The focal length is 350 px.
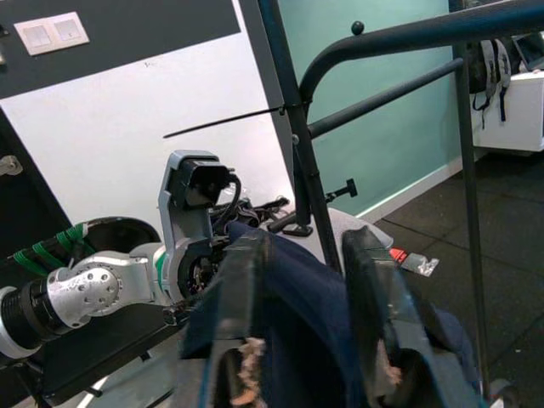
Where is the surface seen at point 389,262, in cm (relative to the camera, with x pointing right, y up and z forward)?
(2.8, -1.5, 8.1)

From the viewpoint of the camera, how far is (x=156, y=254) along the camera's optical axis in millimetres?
313

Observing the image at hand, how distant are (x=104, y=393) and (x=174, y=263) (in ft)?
3.640

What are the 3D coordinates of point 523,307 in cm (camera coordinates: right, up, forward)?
(68.6, -29.4, 93.7)

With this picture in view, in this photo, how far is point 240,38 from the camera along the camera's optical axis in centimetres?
106.8

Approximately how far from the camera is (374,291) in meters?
0.074

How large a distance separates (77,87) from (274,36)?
2.642ft

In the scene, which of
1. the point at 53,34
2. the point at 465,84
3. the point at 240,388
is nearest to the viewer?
the point at 240,388

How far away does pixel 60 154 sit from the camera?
946mm

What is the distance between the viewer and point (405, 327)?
0.215 feet

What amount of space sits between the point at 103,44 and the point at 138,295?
0.860m

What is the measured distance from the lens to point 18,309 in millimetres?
299

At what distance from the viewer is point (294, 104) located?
347 mm

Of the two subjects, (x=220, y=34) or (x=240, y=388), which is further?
(x=220, y=34)

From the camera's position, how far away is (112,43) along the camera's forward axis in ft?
3.075

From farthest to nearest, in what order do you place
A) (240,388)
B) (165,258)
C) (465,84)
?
1. (465,84)
2. (165,258)
3. (240,388)

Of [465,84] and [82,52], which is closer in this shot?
[465,84]

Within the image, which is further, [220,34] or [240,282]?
[220,34]

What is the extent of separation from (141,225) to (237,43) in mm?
622

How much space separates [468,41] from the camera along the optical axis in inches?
8.11

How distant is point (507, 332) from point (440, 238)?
0.410 m

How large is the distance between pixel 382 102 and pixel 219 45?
769 mm

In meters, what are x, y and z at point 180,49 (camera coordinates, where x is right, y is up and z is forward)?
(-0.264, 0.435, 1.006)
